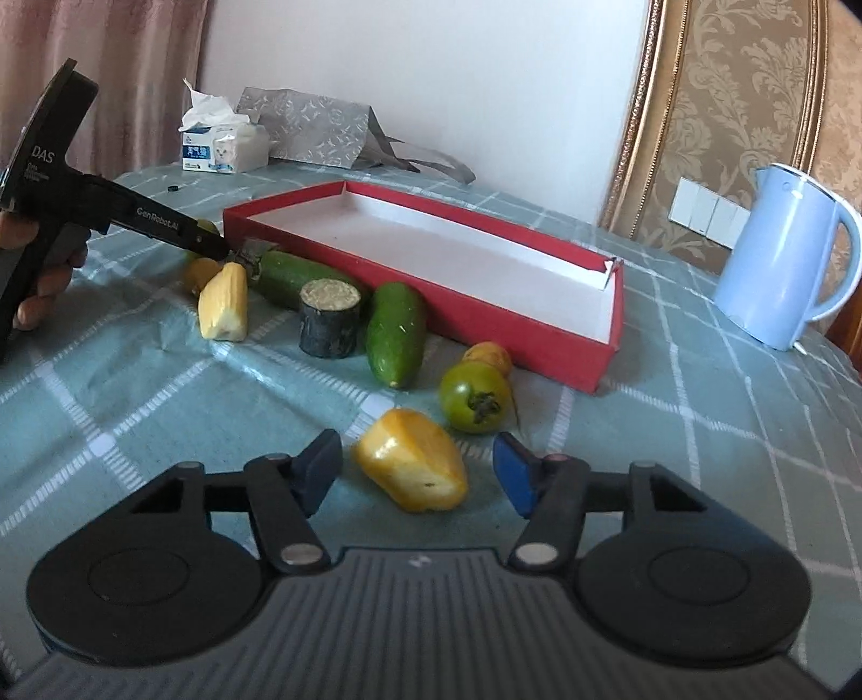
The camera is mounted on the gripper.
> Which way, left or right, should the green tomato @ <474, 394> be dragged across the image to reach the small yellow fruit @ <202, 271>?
Left
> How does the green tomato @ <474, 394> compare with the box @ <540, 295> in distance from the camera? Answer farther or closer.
Closer
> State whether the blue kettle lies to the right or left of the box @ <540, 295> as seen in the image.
Right
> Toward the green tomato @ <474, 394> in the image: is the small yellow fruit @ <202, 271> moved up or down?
Down
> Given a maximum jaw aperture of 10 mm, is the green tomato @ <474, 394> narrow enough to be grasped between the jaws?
No
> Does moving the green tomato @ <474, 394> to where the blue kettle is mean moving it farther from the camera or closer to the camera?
Farther
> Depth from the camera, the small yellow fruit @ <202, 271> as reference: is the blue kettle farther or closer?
Farther
